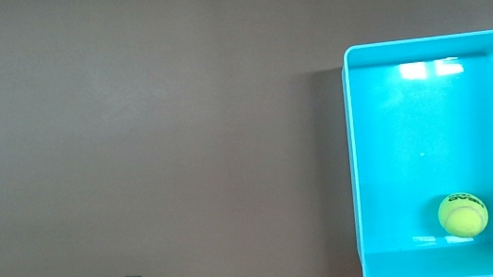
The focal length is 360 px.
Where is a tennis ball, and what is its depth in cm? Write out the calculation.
Pixel: (463, 212)
Edges: (463, 192), (463, 237)
Size in the image = 237 - 192 = 45 px
Actual size ≈ 6.3 cm
Distance from the camera = focal length × actual size / size in the image = 360 × 6.3 / 45 = 50.4 cm
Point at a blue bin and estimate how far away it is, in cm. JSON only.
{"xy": [444, 109], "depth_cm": 55.8}
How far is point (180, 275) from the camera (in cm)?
59.7
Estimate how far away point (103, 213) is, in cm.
59.5
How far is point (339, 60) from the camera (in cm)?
56.1
